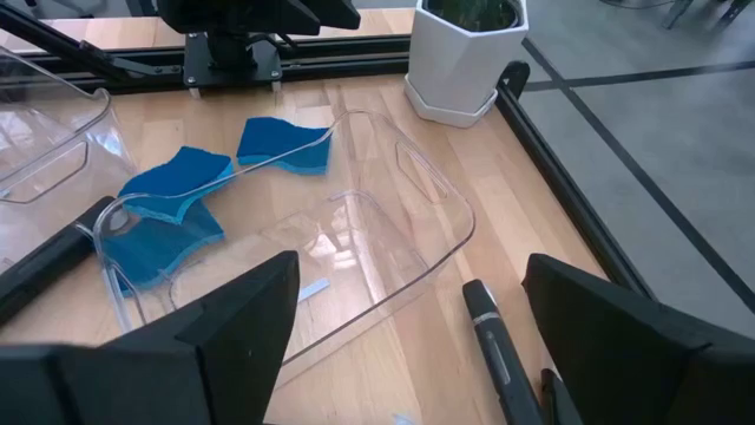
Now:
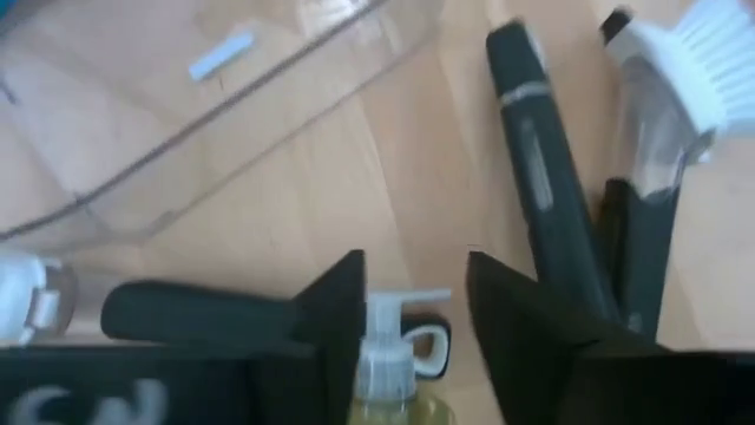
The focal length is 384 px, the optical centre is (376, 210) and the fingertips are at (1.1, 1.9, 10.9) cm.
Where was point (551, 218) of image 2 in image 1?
[511, 390]
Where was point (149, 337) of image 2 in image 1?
out of view
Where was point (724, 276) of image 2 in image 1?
out of view
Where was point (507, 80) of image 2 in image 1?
[476, 311]
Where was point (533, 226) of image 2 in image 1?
[502, 395]
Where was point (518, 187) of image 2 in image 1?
[490, 372]
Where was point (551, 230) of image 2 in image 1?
[512, 397]
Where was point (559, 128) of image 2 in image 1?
[507, 337]
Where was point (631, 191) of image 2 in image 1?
[555, 377]
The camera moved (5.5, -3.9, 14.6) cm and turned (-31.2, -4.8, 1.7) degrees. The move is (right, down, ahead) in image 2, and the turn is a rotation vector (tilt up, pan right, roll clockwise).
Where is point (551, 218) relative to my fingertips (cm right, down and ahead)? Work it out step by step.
Match in image 1: (511, 390)
Lens distortion: small
Corrected for the turn = (511, 390) rotated by (31.2, 4.8, -1.7) degrees = (537, 167)
Parallax in y = 167 - 218 = -51 px
Pixels from centre = 167 - 210 = -43 px
Depth = (focal length * move down - pixels from centre * move ahead) / parallax = (384 * (-3.9) - (-43) * 14.6) / (-51) = (-1497.6 - (-627.8)) / (-51) = -869.8 / (-51) = 17.1 cm
Right of the camera = (x - centre x) * depth / focal length = (551 - 376) * 17.1 / 384 = 7.8 cm
Down from the camera = (y - centre y) * depth / focal length = (218 - 210) * 17.1 / 384 = 0.4 cm
From the fingertips = (right, down, depth) - fingertips = (7.8, 0.4, 17.1) - (1.1, 1.9, 10.9) = (6.7, -1.5, 6.2) cm
Between the fingers? no
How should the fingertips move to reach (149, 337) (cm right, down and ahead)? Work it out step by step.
Match in image 1: out of view, so can't triangulate
Depth by eye ≈ 17.4 cm
Right of the camera = (x - centre x) * depth / focal length = (149 - 376) * 17.4 / 384 = -10.3 cm
Down from the camera = (y - centre y) * depth / focal length = (337 - 210) * 17.4 / 384 = 5.8 cm
From the fingertips = (right, down, depth) - fingertips = (-10.3, 5.8, 17.4) - (1.1, 1.9, 10.9) = (-11.4, 3.9, 6.5) cm
Between the fingers? no
